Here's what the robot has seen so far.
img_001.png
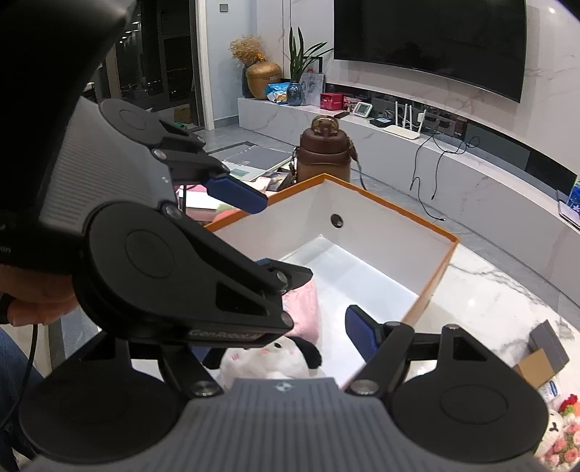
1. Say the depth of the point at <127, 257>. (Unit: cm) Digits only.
6.6
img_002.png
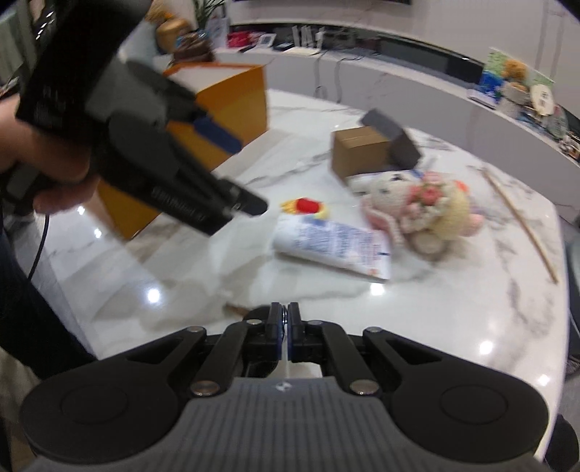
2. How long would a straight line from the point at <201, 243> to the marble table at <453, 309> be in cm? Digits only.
25.7
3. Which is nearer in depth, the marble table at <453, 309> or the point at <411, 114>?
marble table at <453, 309>
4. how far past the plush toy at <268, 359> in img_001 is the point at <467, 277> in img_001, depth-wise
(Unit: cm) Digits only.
15.4
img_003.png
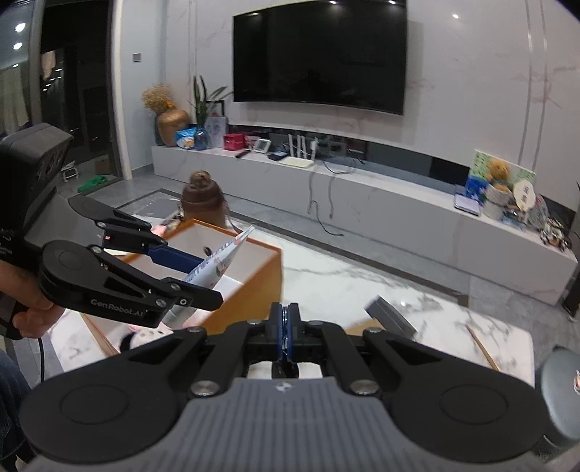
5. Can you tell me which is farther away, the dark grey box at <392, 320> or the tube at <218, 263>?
dark grey box
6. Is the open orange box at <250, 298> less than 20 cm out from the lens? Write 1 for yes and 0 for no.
0
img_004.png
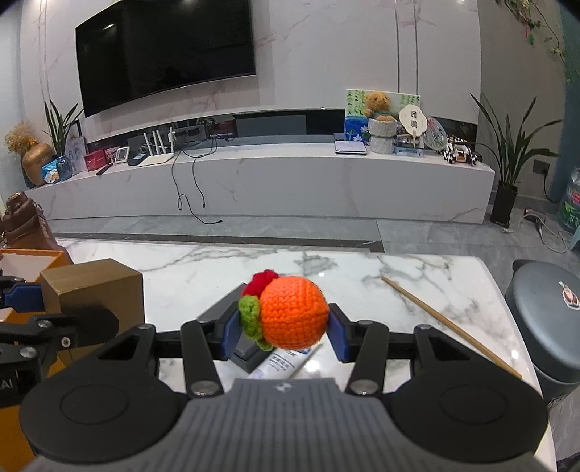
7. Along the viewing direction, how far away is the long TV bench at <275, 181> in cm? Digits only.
122.2
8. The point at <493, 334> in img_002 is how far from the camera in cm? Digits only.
18.9
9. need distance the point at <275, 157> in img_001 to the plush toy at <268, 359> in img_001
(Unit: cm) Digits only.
59.7
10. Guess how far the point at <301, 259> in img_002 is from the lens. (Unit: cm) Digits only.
25.6
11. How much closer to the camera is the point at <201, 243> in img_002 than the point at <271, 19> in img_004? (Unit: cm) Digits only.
71.7
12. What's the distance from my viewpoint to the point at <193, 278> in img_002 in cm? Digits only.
24.6
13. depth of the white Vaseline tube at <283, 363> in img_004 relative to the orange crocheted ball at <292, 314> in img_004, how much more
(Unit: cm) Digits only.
11.4
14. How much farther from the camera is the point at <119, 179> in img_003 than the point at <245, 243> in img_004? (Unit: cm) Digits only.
126.1
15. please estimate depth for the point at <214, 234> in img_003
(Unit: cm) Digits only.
50.8
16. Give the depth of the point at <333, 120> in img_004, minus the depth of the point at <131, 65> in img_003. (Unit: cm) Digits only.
-59.4
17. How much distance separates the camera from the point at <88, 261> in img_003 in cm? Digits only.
13.3
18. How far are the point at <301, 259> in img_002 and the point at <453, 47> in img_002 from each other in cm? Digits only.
146.7
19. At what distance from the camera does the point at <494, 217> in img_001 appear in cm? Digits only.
99.4
